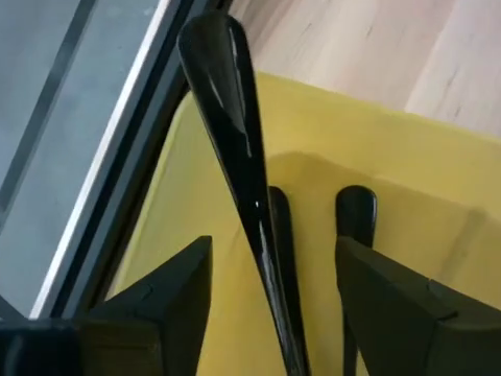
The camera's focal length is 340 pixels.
Trimming one side off the image so that the part of the yellow bin at column 474, row 191 is cut out, which side goes, the left or right?

right

In standard image coordinates, is the x value of the yellow bin at column 474, row 191 less than half the image width?

no

